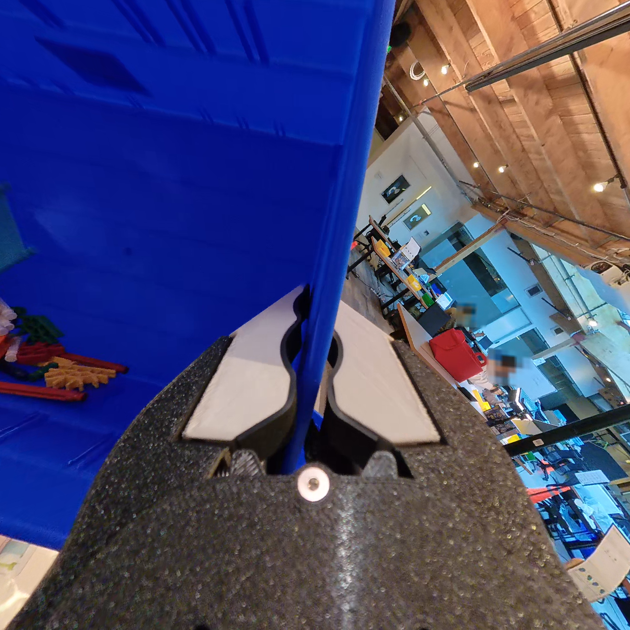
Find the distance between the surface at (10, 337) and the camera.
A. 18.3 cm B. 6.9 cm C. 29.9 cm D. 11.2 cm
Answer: A.
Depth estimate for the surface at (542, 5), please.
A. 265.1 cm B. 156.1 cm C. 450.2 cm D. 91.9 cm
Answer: A.
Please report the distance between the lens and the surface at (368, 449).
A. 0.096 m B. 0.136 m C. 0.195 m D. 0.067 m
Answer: D.
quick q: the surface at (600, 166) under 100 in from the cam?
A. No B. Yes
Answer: A.
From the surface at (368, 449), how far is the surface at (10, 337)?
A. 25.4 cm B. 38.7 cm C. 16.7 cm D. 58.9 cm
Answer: A.
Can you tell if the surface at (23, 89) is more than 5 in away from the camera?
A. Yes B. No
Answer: A.
